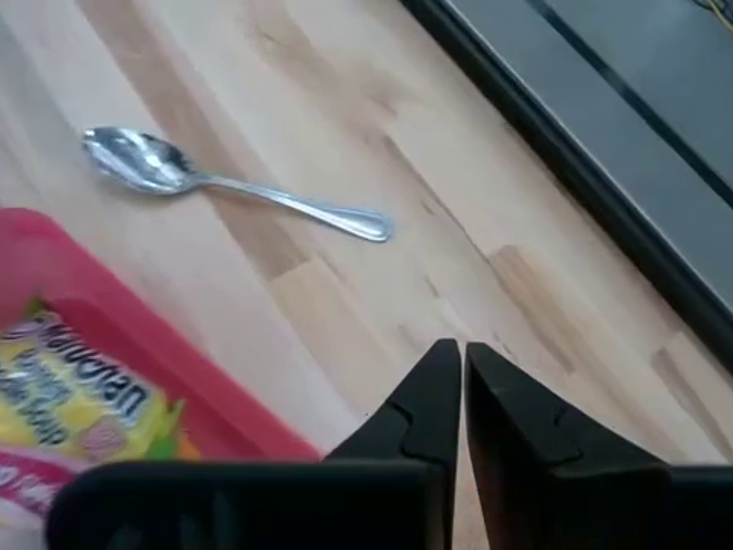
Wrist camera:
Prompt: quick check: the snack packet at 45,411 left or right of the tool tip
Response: left

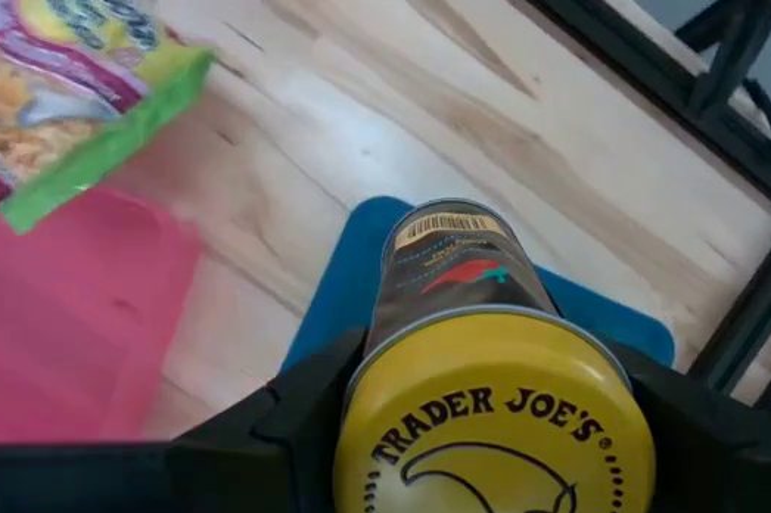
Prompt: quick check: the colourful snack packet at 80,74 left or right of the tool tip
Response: left

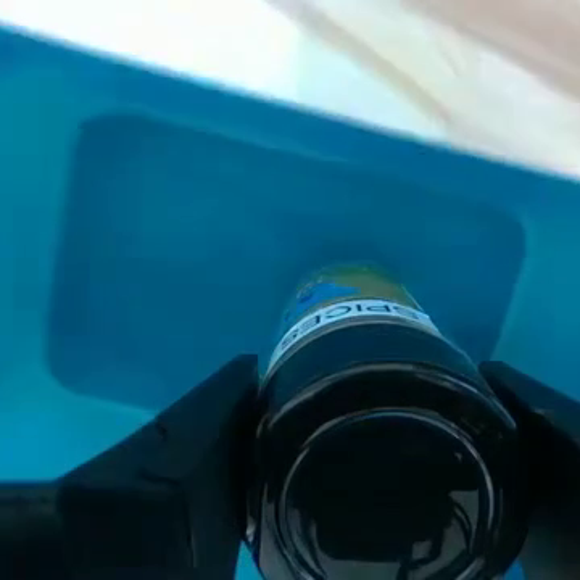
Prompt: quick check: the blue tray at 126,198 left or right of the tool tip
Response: left

